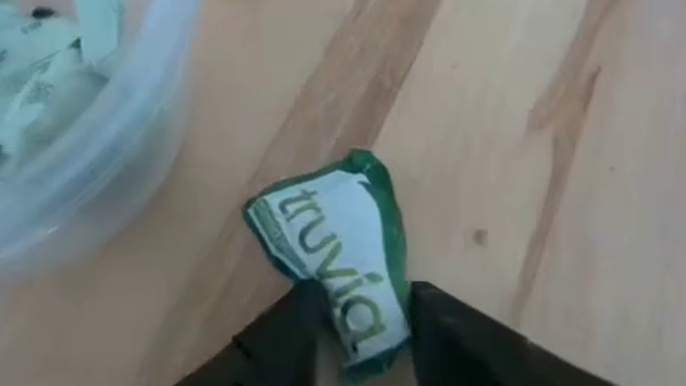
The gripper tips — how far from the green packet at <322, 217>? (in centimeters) Something like 2.9 centimeters.
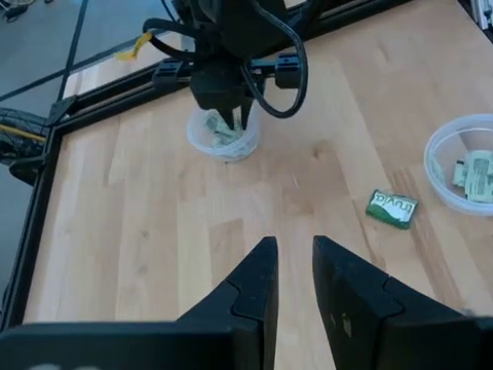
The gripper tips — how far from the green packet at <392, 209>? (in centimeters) Something like 29.3 centimeters.
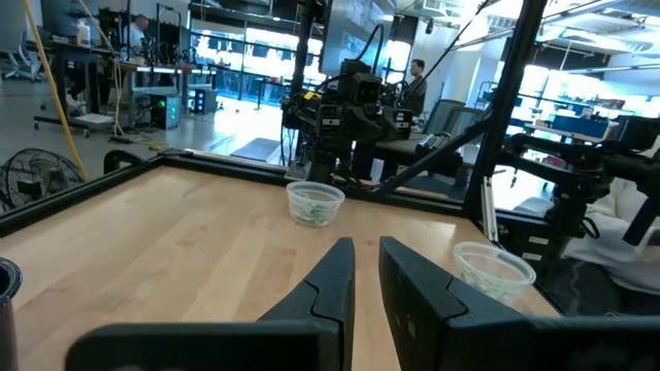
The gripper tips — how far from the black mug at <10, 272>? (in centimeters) Something like 25.7 centimeters.
